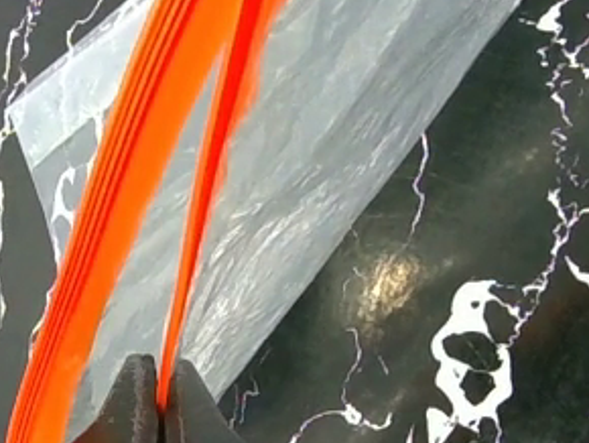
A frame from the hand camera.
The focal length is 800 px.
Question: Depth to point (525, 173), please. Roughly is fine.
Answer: 10in.

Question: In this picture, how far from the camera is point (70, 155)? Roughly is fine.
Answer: 13in.

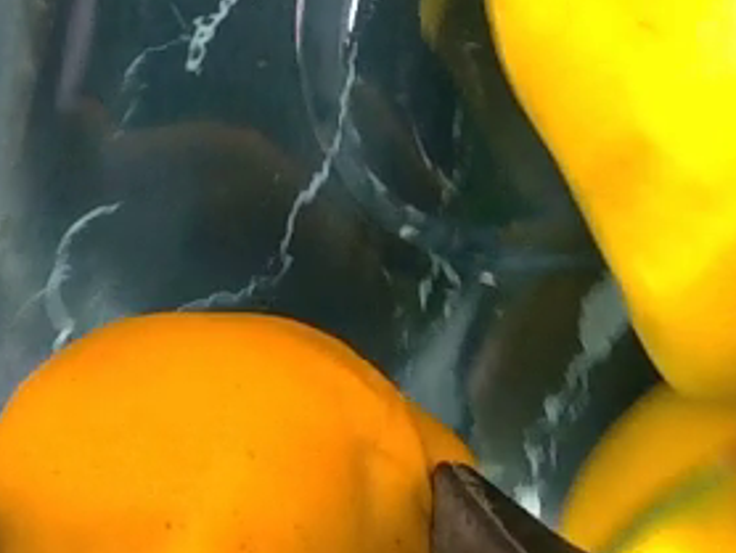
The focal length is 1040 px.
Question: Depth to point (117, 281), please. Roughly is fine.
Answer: 8in.

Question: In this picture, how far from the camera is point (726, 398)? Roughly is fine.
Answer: 6in.

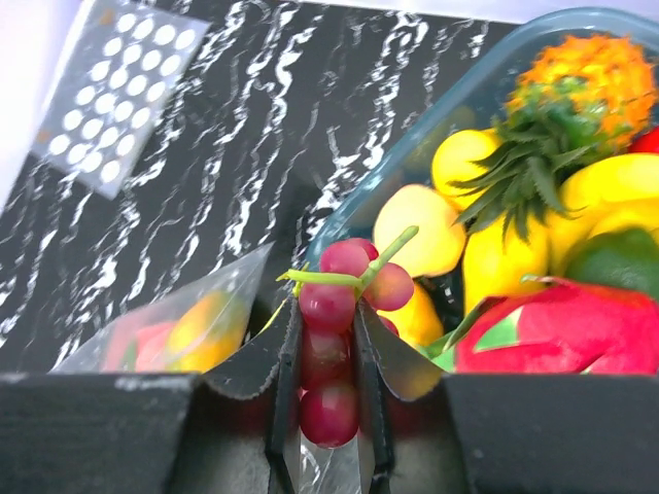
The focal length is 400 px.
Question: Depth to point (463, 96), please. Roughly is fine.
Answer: 14in.

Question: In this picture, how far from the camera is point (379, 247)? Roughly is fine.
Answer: 14in.

